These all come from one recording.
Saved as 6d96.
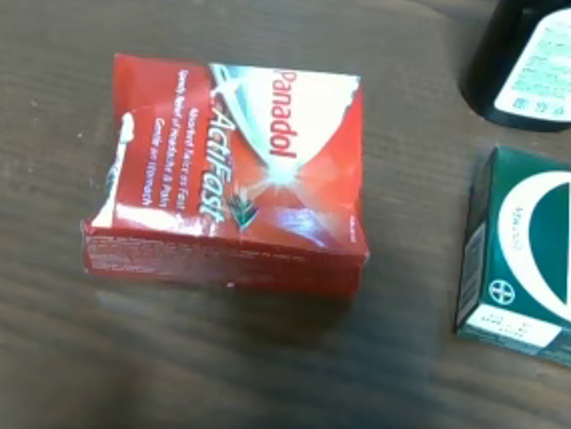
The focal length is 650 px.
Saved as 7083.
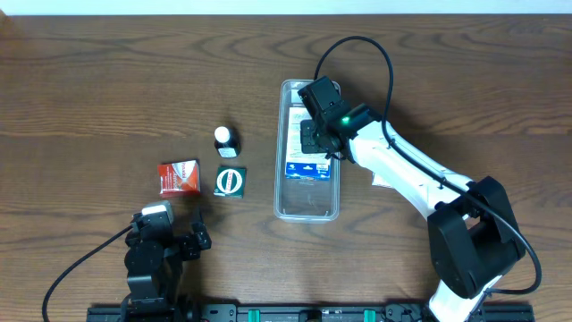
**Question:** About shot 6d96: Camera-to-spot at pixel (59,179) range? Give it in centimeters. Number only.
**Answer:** 22.7

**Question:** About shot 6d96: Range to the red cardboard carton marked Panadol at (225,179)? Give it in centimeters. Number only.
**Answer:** 19.5

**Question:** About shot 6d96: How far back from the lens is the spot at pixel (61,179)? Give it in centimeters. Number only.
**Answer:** 22.7

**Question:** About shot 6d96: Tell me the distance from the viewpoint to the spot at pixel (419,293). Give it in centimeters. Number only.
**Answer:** 22.1

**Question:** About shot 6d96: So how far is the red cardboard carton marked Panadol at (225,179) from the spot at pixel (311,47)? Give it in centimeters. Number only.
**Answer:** 10.2

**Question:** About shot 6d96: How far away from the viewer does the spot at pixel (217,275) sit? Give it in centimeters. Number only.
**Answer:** 20.5

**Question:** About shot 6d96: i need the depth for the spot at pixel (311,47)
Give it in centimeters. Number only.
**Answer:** 27.2

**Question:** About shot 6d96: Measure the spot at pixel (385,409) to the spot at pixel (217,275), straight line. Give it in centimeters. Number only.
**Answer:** 6.5

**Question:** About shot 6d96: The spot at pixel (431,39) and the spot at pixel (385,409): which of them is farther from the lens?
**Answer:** spot at pixel (431,39)

